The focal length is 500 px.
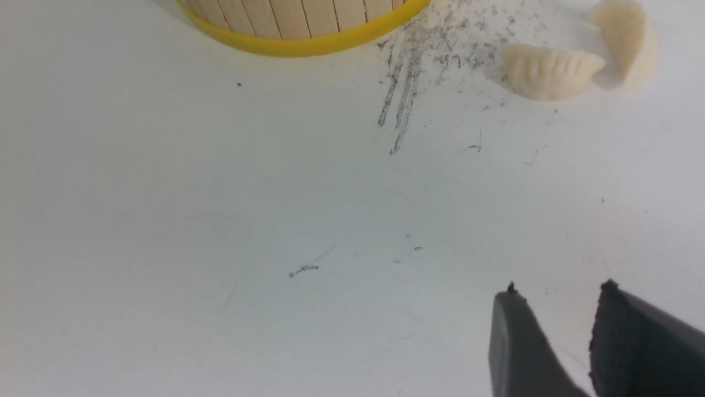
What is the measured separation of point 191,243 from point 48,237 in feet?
0.311

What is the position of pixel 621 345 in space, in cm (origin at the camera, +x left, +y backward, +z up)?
(-4.9, -9.6, -2.6)

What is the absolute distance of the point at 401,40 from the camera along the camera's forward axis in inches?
13.38

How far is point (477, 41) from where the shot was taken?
1.084 ft

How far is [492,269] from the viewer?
0.263 m

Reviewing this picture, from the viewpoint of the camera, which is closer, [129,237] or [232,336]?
[232,336]

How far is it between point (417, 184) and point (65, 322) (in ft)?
0.703

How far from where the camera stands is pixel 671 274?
249 mm

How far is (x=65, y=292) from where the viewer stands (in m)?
0.291

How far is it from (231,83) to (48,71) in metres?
0.148

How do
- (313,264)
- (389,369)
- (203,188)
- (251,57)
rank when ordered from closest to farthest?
(389,369), (313,264), (203,188), (251,57)

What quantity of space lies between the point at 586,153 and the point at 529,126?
35 millimetres

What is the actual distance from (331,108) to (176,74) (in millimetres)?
120

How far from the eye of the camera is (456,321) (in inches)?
9.98

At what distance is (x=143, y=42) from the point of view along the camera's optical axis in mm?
373

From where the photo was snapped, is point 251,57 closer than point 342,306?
No

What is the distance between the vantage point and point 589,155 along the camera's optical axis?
28.4cm

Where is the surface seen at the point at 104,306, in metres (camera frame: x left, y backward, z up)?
(0.146, -0.284, -0.056)

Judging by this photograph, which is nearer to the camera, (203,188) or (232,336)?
(232,336)

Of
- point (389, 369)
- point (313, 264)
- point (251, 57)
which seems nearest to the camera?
point (389, 369)

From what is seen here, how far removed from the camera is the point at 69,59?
1.232ft

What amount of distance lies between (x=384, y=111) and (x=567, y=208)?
123 mm

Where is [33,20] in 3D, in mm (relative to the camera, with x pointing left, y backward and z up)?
(265, -402, 151)
